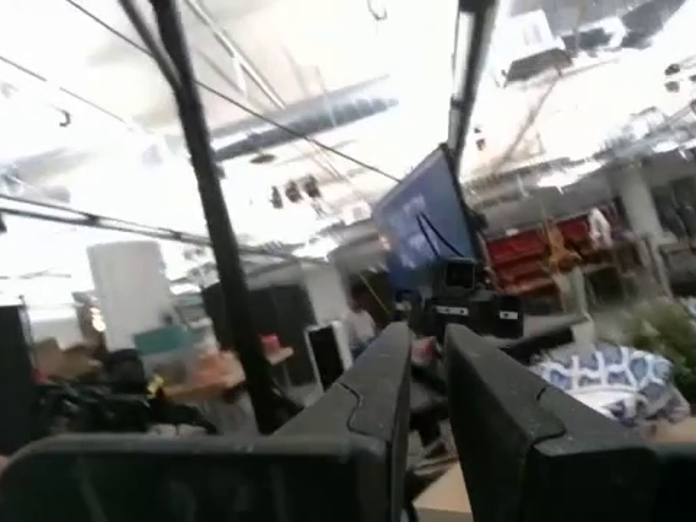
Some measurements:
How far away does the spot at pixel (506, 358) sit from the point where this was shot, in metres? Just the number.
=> 0.082
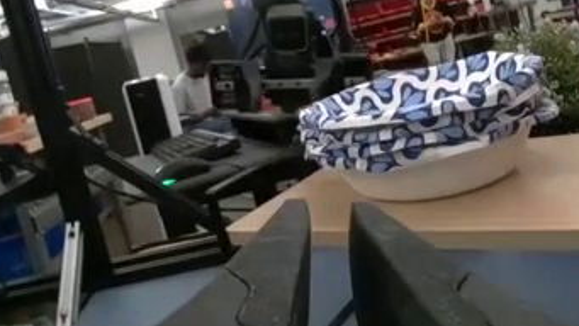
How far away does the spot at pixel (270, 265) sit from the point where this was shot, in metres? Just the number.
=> 0.077
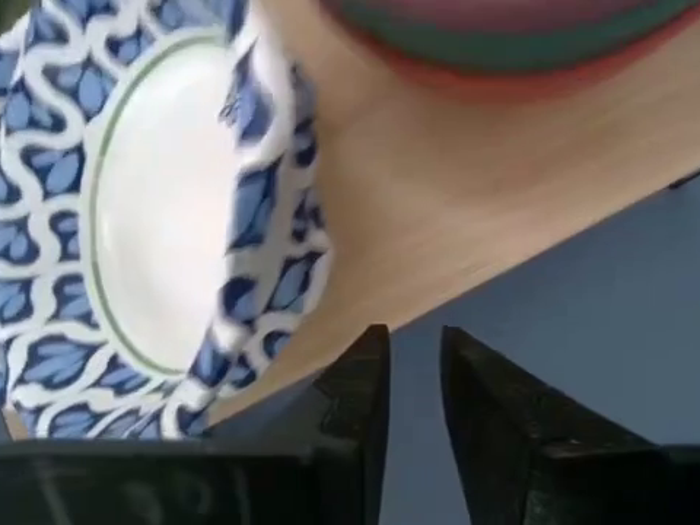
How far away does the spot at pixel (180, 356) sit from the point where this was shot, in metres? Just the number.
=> 0.202
